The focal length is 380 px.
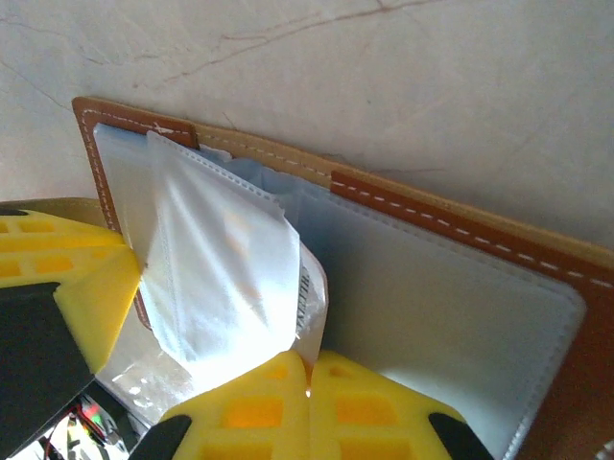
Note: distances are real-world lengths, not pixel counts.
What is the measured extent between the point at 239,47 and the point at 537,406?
0.096m

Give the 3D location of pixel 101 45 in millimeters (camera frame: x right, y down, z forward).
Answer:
(-58, -54, 108)

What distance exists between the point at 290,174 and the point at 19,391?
0.096 metres

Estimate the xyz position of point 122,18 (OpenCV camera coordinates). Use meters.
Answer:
(-0.047, -0.056, 0.098)

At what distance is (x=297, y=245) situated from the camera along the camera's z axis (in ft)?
0.275

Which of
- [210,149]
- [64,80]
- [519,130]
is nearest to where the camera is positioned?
[519,130]

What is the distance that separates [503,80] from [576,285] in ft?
0.114

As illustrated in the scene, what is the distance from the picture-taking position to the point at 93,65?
114 mm

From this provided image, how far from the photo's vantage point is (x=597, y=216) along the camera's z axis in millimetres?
57

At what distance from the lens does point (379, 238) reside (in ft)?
0.256

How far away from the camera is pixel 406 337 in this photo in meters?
0.085

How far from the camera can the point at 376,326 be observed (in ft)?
0.290

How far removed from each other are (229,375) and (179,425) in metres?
0.072

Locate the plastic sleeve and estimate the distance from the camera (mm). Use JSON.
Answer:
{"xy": [221, 259], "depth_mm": 105}

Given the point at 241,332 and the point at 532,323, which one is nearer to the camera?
the point at 532,323

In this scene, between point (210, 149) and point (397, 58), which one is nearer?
point (397, 58)

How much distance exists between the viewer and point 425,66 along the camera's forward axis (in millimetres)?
61

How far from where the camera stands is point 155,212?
0.386 feet
